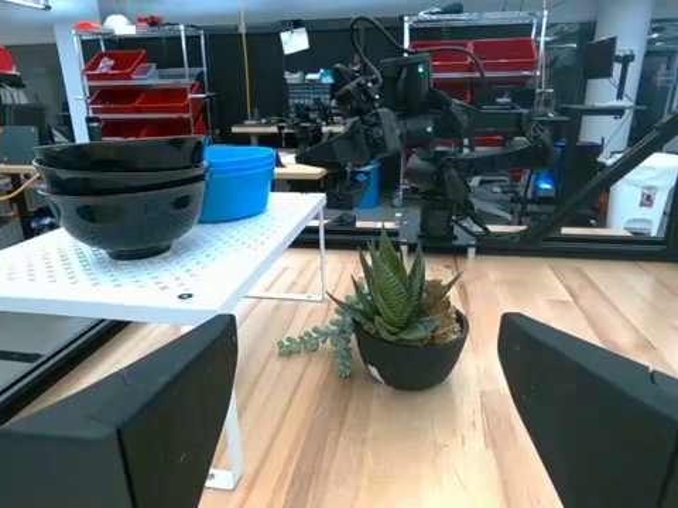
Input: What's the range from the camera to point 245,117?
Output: Roughly 4638 millimeters.
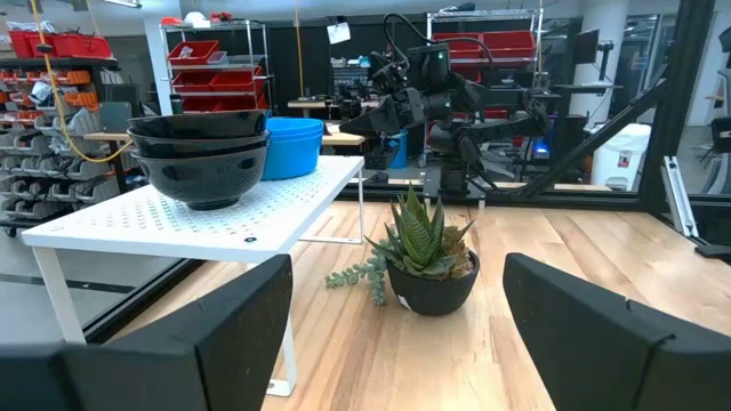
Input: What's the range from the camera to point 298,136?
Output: Roughly 439 millimeters.
